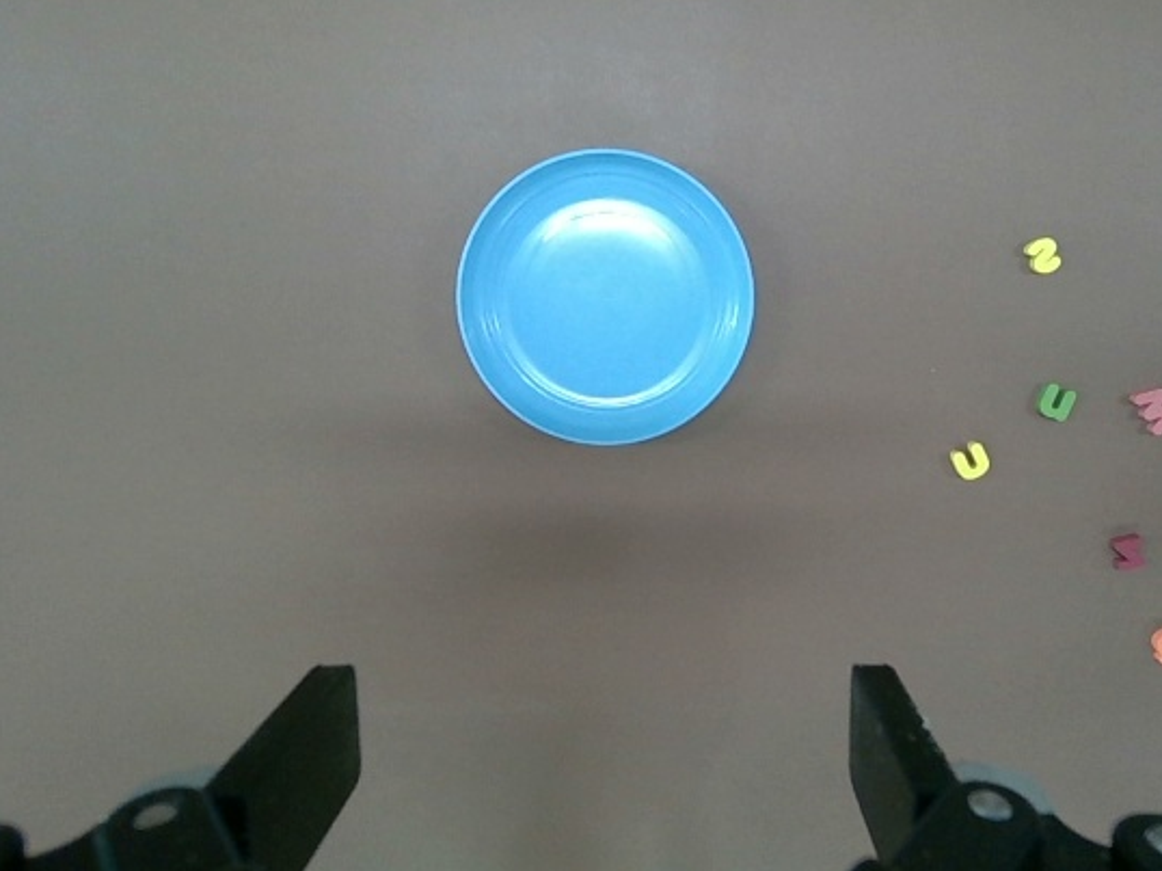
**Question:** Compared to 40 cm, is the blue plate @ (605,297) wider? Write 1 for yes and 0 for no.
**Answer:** 0

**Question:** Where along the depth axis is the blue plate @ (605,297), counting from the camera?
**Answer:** 57.6 cm

